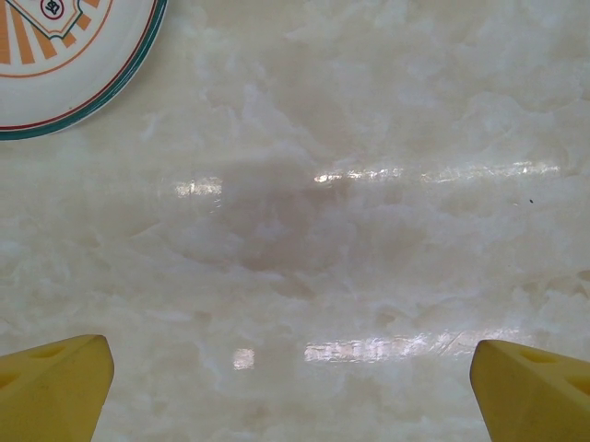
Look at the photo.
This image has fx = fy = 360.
the spot at x=385, y=231 depth (from camera)	22.8 cm
camera range to the spot at x=158, y=335	24.4 cm
the spot at x=158, y=335 ↔ the spot at x=385, y=231 distance	16.6 cm
the spot at x=179, y=427 range from camera	25.9 cm
distance from camera to the spot at x=279, y=142	21.7 cm
true distance the spot at x=179, y=427 to the spot at x=174, y=297	10.1 cm
